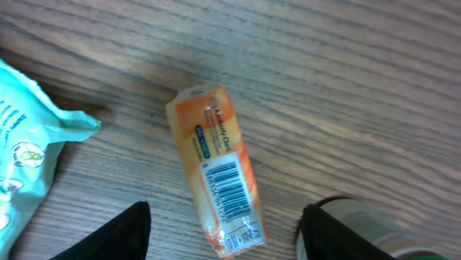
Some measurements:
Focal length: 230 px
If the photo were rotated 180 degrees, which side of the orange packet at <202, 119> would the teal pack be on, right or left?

right

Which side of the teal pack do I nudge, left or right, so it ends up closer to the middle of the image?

left

